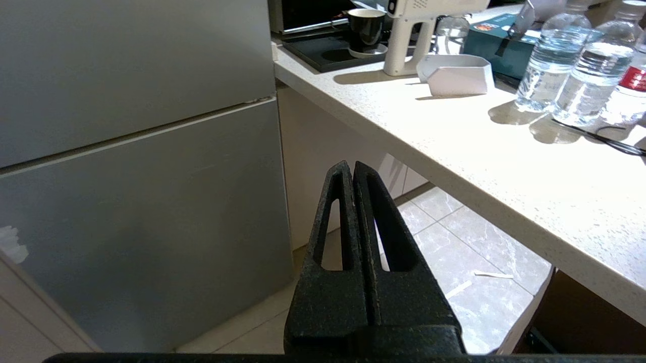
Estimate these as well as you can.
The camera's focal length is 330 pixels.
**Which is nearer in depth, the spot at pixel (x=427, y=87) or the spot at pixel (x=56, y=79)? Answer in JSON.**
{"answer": "spot at pixel (x=56, y=79)"}

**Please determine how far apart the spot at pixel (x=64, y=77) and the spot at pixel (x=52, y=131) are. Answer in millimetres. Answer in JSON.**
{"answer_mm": 118}

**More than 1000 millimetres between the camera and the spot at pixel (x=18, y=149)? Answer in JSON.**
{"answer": false}

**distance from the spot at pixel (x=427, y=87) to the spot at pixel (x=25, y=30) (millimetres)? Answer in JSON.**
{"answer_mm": 719}

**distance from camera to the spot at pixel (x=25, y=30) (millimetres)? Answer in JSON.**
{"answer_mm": 504}

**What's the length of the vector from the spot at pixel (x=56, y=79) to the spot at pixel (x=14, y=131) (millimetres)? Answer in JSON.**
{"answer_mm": 141}

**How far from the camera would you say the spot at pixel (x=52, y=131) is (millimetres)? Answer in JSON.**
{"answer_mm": 607}

